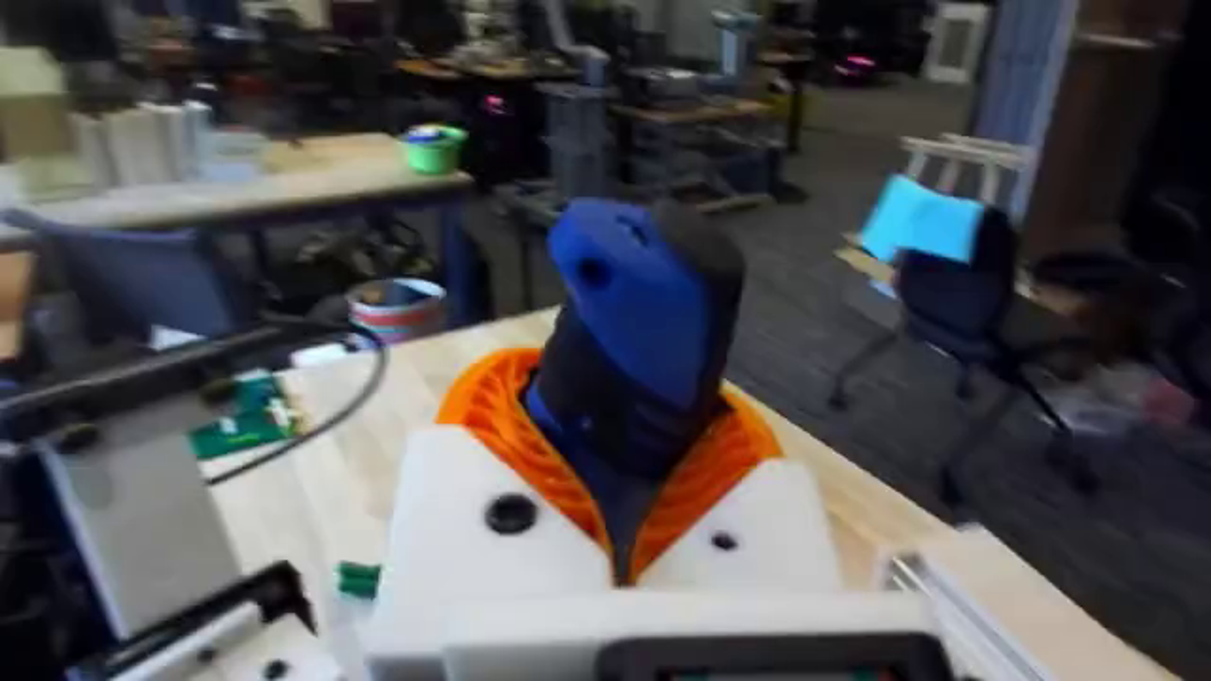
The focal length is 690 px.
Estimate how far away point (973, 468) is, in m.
2.277
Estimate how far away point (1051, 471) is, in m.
2.275
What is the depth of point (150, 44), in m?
4.397
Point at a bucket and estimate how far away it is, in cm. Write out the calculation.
Location: (430, 140)
Opposite edges: (405, 149), (460, 149)
Apparent size = 460 - 405 = 55 px
Physical size: about 18.9 cm
Distance = focal length * physical size / apparent size = 690 * 18.9 / 55 = 237.1 cm
